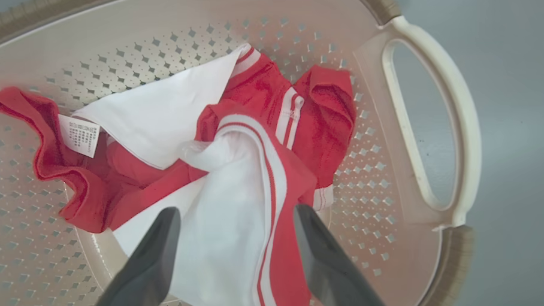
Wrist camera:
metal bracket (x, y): no metal bracket visible
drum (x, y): not found
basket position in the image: x=36, y=11
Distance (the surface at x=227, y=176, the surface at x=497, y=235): 31.6 centimetres
